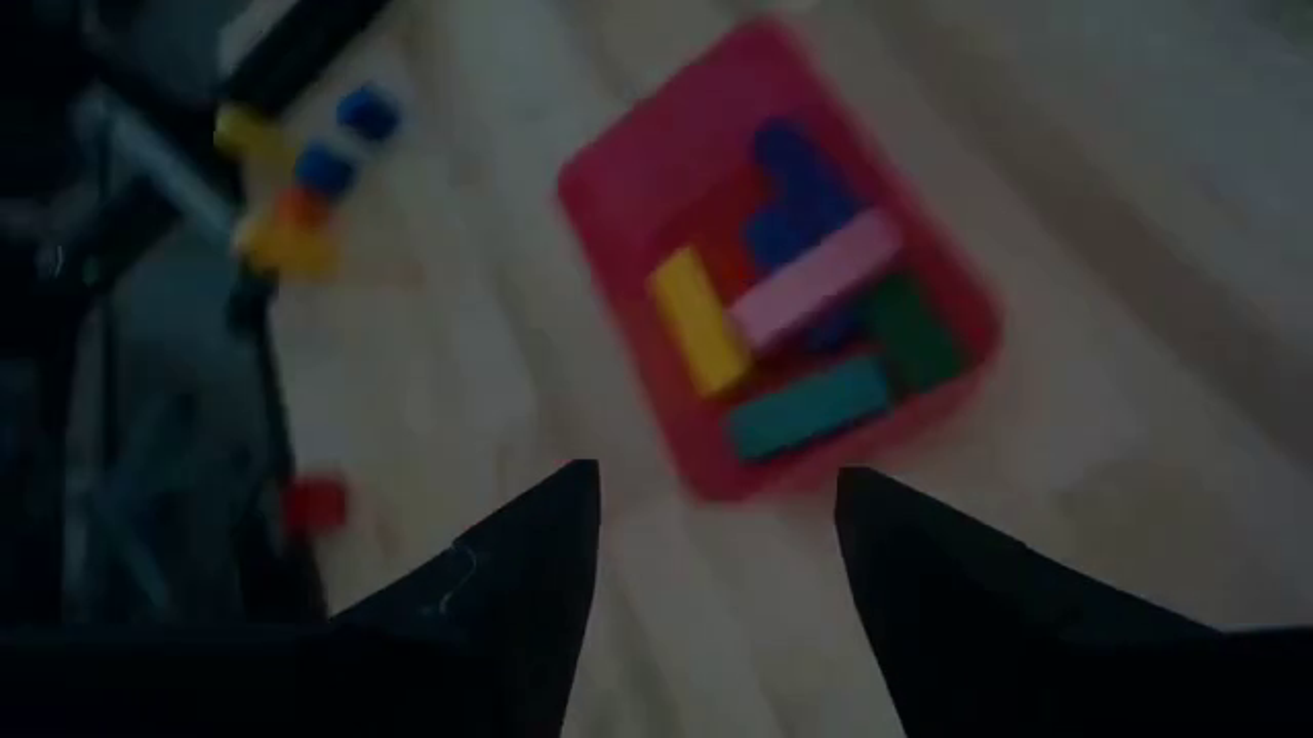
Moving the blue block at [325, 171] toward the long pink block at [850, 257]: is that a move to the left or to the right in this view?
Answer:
right
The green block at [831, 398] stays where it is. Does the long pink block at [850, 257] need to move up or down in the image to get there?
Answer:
down
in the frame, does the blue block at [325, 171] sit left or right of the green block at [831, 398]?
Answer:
left
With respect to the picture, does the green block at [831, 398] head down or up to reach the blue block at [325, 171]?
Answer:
up
